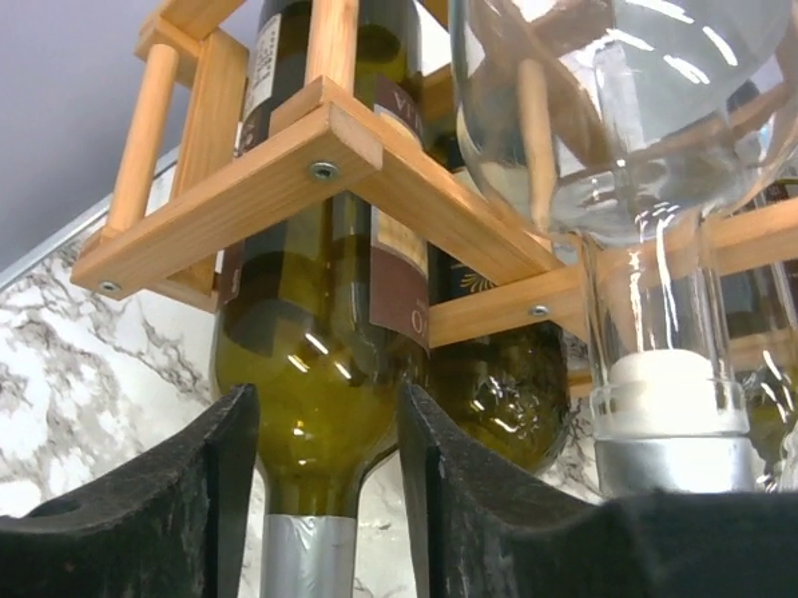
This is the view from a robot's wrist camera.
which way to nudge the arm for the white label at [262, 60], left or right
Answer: left
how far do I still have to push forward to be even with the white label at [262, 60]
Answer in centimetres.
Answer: 14.1 centimetres
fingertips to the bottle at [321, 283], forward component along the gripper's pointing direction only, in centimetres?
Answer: 4.4 centimetres
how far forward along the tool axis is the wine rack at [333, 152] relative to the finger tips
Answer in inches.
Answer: 1.4 inches
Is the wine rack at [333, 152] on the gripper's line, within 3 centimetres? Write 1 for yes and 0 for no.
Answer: 0
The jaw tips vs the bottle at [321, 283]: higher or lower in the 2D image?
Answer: lower
